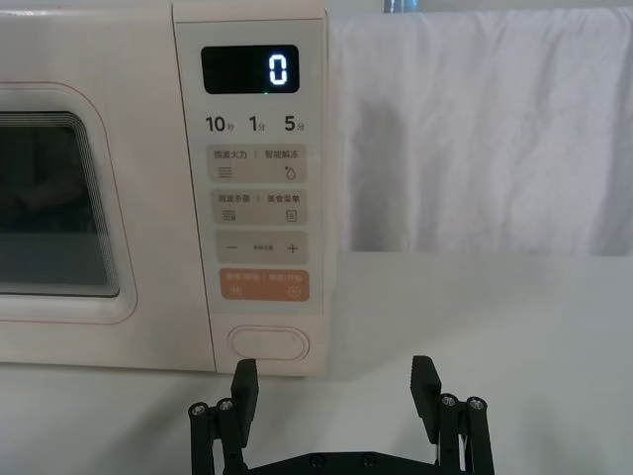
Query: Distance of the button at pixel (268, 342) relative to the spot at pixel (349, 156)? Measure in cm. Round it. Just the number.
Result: 37
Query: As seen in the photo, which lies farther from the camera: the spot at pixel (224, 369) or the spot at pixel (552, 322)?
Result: spot at pixel (552, 322)
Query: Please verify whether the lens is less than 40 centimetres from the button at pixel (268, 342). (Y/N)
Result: Y
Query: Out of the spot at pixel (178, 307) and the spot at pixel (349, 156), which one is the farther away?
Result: spot at pixel (349, 156)
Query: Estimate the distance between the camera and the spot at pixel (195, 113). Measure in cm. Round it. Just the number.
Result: 22
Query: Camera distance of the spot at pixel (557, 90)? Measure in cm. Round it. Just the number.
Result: 52
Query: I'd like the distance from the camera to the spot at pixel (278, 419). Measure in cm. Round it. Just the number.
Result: 27
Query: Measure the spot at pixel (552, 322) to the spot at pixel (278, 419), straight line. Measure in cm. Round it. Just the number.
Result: 28
